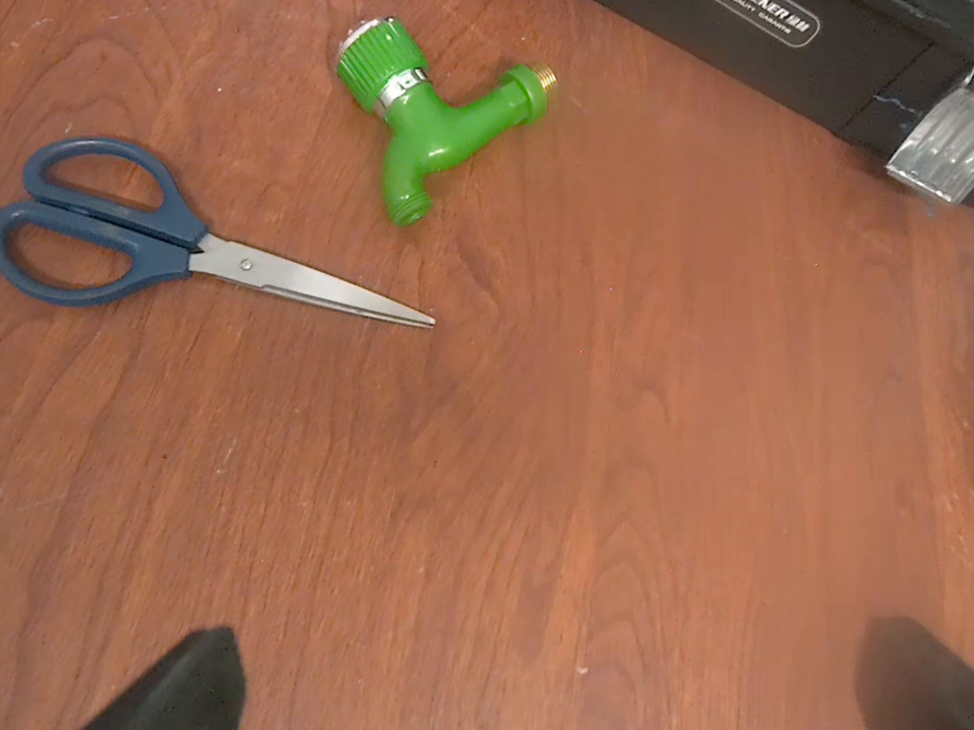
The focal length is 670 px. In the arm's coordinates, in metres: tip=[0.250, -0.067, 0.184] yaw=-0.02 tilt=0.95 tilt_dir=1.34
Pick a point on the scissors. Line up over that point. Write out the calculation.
Scissors: at (166, 239)
Going straight down, the gripper lands at: (426, 626)
Gap right in the picture ≈ -0.115 m
Gap up in the picture ≈ 0.131 m
Picture right, in the arm's axes = (cos(yaw), sin(yaw)) = (cos(-0.02), sin(-0.02)) = (1.000, -0.020)
Picture up, in the arm's axes = (-sin(yaw), cos(yaw)) = (0.020, 1.000)
Move = gap right × picture right + gap up × picture up = -0.115 × (1.000, -0.020) + 0.131 × (0.020, 1.000) = (-0.112, 0.133) m
Goal = tip + move = (0.250, -0.067) + (-0.112, 0.133) = (0.138, 0.066) m
Length of the move = √((-0.112)² + 0.133²) = 0.174 m
Lined up before moving (within 0.02 m)? 0.174 ≥ 0.02, so no
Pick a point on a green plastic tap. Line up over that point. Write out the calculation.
Green plastic tap: at (443, 133)
Going straight down, the gripper lands at: (426, 626)
Gap right in the picture ≈ -0.011 m, ignoring height (the point only appears right of the landing spot because of the viewpoint)
Gap up in the picture ≈ 0.187 m
Picture right, in the arm's axes = (cos(yaw), sin(yaw)) = (cos(-0.02), sin(-0.02)) = (1.000, -0.020)
Picture up, in the arm's axes = (-sin(yaw), cos(yaw)) = (0.020, 1.000)
Move = gap right × picture right + gap up × picture up = -0.011 × (1.000, -0.020) + 0.187 × (0.020, 1.000) = (-0.007, 0.187) m
Goal = tip + move = (0.250, -0.067) + (-0.007, 0.187) = (0.243, 0.120) m
Length of the move = √((-0.007)² + 0.187²) = 0.187 m
Lined up before moving (within 0.02 m)? 0.187 ≥ 0.02, so no
